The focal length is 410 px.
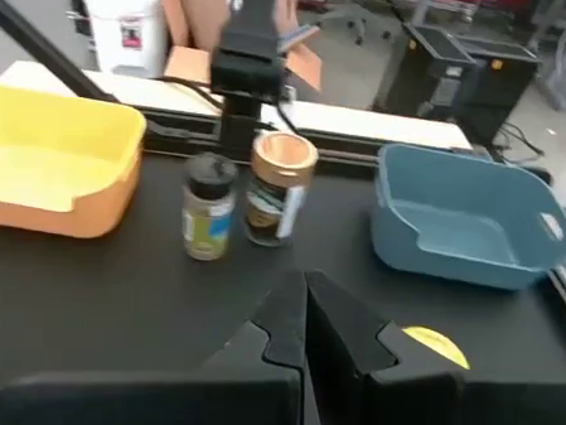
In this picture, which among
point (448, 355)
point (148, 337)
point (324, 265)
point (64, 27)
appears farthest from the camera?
point (64, 27)

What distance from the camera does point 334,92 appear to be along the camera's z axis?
2597mm

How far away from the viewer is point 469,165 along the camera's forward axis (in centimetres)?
49.5

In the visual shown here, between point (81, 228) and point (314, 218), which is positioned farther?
point (314, 218)

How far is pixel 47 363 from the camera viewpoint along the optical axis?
31.0 centimetres

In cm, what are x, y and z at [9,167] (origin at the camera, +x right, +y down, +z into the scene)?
(-30.8, -5.1, 44.4)

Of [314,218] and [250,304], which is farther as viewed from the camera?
[314,218]

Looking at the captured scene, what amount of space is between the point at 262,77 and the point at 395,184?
208mm

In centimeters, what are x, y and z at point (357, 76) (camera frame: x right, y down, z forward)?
(51.2, -94.0, 284.5)

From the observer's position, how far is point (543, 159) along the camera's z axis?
2.495 metres

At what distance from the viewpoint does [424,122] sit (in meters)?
0.710

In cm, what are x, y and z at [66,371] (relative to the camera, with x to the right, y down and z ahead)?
(-17.5, 12.9, 32.0)

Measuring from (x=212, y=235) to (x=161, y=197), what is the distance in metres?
0.113

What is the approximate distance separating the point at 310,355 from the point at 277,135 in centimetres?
32.2

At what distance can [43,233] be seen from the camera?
39.6 cm

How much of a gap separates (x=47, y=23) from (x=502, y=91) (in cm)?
267.8

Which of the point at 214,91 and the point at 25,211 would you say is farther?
the point at 214,91

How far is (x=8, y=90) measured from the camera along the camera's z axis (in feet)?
1.395

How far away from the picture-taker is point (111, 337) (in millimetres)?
335

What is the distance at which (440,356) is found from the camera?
0.065 m

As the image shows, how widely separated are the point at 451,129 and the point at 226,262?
0.498m

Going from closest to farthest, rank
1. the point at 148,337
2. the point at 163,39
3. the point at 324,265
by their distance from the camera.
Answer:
1. the point at 148,337
2. the point at 324,265
3. the point at 163,39

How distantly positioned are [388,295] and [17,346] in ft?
1.114
